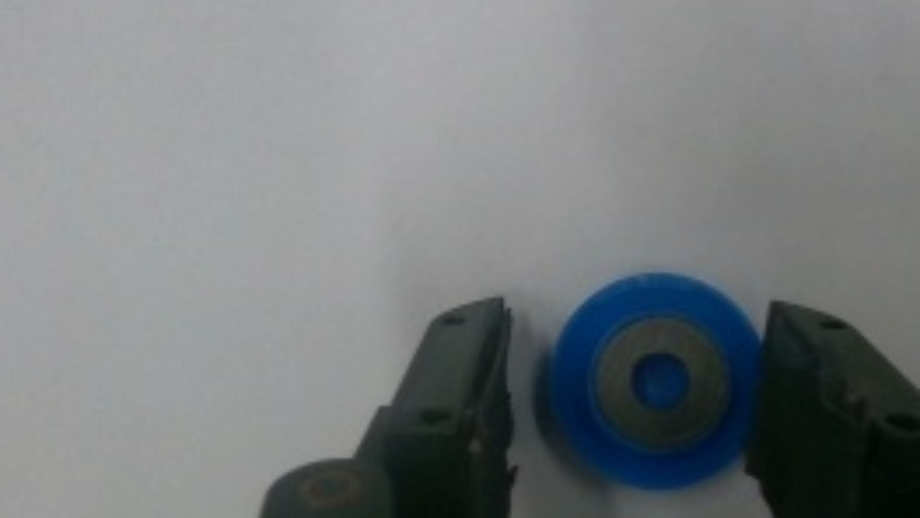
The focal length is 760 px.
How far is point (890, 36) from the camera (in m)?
0.11
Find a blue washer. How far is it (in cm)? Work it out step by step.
Pixel: (655, 295)
Opposite edges: (654, 274), (654, 488)
Apparent size = 488 - 274 = 214 px
Actual size: about 2.9 cm
Depth = focal length * actual size / apparent size = 760 * 2.9 / 214 = 10.3 cm
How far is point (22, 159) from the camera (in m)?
0.11
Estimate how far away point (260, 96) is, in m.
0.11
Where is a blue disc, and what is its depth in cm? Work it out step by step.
Pixel: (627, 386)
Opposite edges: (654, 274), (654, 488)
Apparent size = 488 - 274 = 214 px
Actual size: about 2.9 cm
Depth = focal length * actual size / apparent size = 760 * 2.9 / 214 = 10.3 cm
